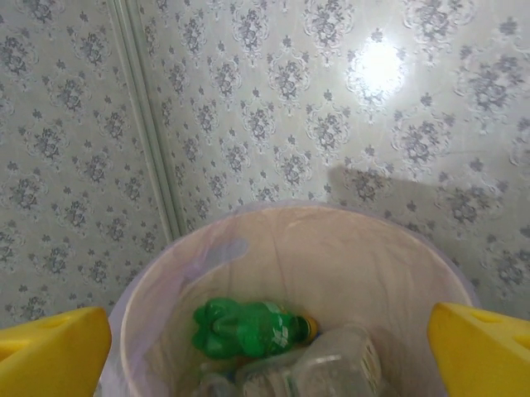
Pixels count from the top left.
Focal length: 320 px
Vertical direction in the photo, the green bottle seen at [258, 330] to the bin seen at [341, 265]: up.
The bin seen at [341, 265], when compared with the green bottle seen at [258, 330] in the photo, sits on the right.
